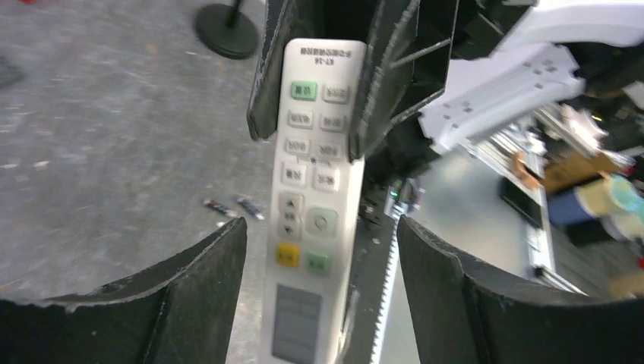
Looking through the camera, the white remote control near 315,197 is about 13 cm away.
